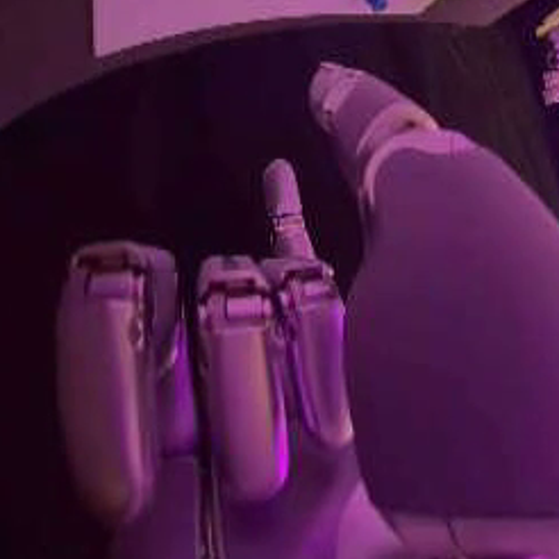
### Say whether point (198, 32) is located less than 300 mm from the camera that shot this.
yes

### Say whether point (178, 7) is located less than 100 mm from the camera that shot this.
no

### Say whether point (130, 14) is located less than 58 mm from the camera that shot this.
no

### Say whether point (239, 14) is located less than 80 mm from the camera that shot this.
no

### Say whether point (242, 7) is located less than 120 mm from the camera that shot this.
no

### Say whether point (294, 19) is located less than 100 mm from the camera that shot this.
no

